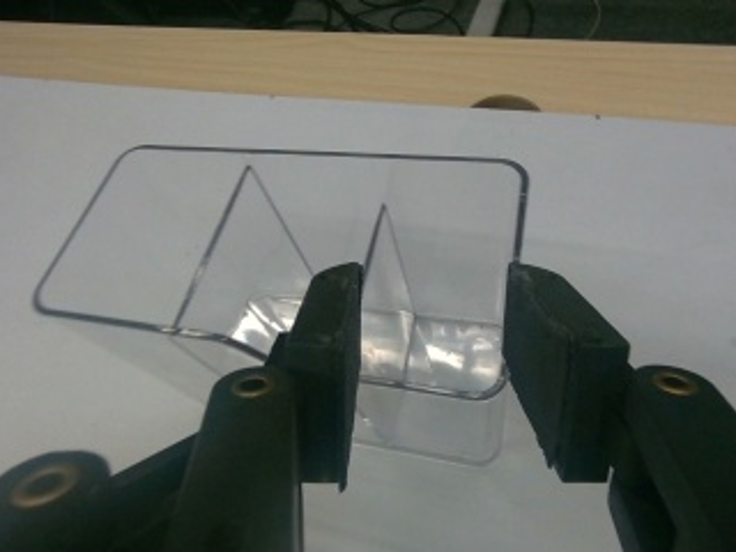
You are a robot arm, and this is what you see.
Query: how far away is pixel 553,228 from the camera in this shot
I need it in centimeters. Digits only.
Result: 24
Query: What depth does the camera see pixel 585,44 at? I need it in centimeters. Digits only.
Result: 33
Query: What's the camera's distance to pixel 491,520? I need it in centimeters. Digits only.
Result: 18
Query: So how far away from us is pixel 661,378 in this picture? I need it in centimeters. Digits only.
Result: 7
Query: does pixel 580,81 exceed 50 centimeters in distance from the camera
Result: No.
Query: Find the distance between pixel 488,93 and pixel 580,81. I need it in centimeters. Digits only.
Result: 6
